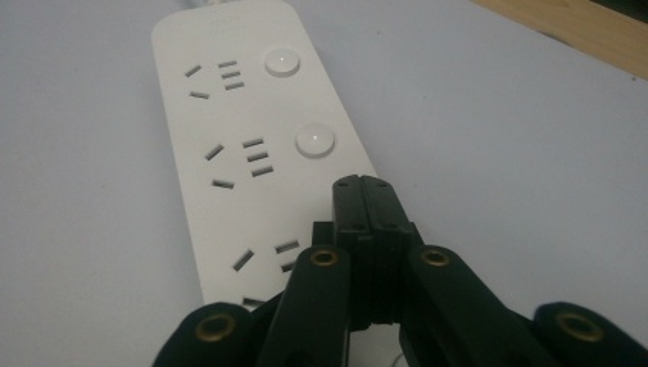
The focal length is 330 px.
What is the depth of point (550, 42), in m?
0.208
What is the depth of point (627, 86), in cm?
19.4
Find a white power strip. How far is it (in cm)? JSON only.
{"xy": [263, 138], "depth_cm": 12.4}
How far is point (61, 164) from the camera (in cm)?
14.9
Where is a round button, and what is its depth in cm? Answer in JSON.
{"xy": [315, 136], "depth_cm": 12.4}
